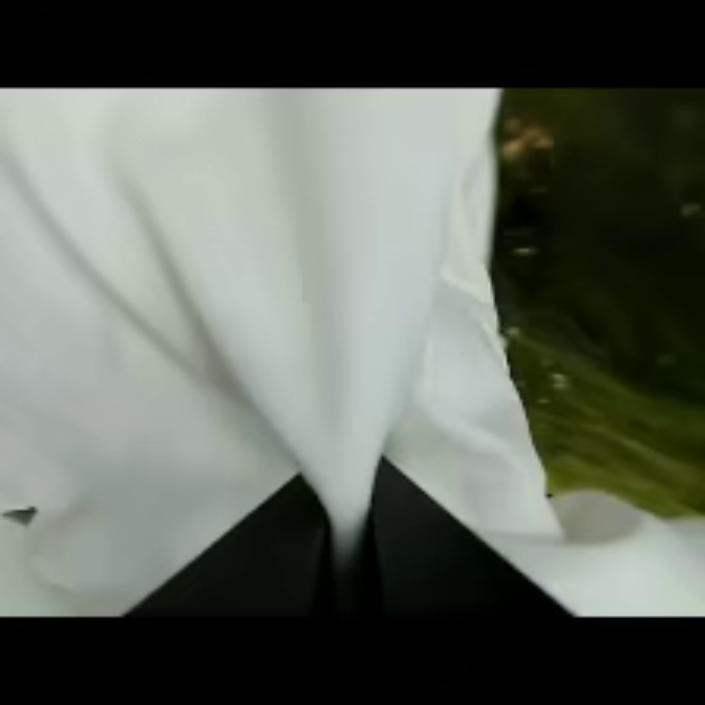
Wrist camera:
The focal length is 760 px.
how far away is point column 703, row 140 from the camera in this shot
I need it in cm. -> 27.2 cm.
